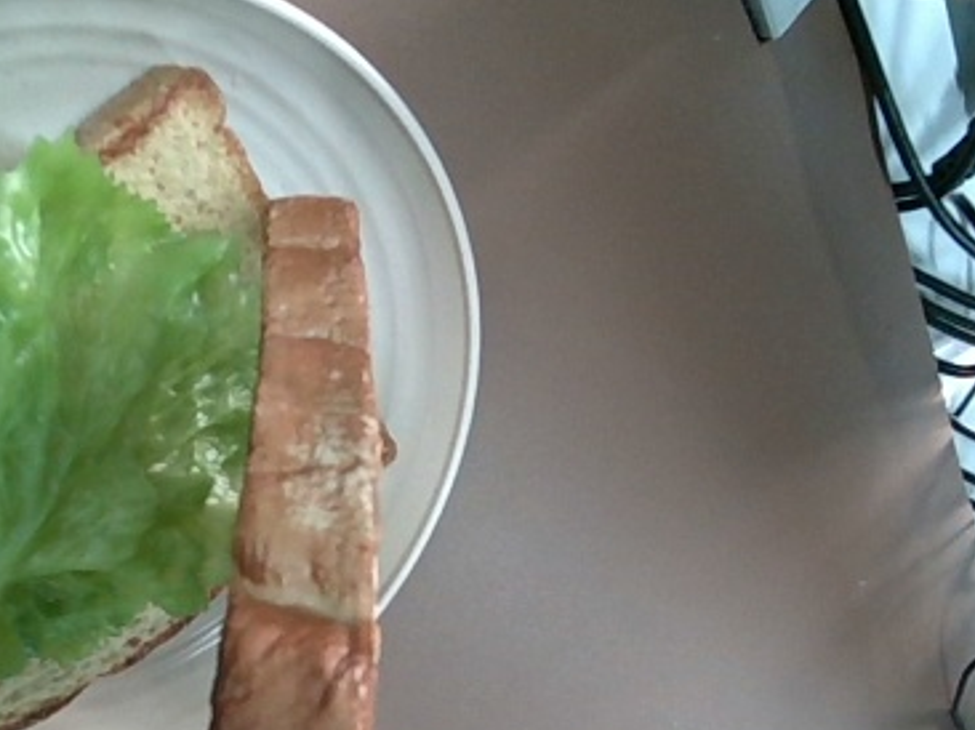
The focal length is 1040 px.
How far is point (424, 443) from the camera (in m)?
0.291
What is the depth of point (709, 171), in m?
0.337
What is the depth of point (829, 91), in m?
0.353
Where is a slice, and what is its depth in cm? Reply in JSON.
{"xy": [299, 646], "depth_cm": 11.2}
